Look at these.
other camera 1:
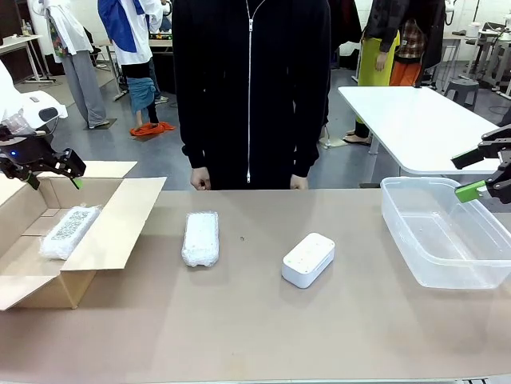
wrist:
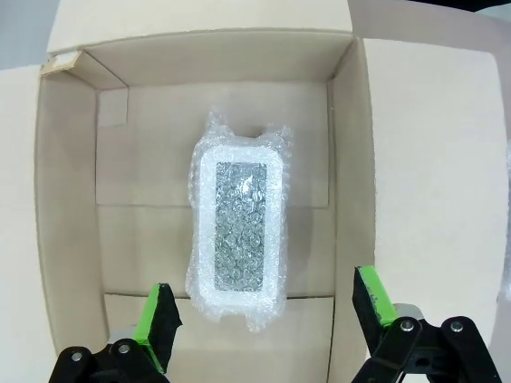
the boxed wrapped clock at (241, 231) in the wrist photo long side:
151 mm
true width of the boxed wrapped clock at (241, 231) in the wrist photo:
74 mm
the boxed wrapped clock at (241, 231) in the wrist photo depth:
266 mm
